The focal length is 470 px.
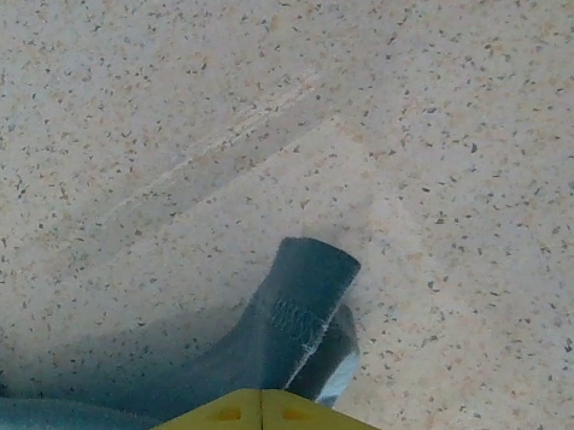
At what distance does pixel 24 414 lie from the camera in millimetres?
168

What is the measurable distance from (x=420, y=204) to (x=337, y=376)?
8.6 cm

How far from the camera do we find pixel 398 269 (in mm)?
220

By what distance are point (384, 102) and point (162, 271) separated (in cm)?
13.2

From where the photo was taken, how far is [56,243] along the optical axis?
23.0 centimetres

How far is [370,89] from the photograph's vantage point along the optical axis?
0.226 metres

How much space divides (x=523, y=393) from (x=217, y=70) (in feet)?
0.675

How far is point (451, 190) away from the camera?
0.725 ft

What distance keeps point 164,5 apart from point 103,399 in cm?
19.8

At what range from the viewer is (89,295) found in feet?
0.745

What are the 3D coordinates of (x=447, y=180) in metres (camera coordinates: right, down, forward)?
(0.073, -0.016, 0.221)

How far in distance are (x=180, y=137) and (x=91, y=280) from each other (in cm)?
8.3

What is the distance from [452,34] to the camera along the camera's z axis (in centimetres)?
22.6

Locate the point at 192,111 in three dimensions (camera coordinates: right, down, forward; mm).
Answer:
(-46, -50, 230)

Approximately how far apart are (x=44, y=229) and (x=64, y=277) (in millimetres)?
27

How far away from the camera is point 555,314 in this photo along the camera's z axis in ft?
0.704

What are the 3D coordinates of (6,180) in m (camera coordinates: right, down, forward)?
(-0.144, -0.018, 0.233)

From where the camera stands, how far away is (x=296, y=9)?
0.757 feet
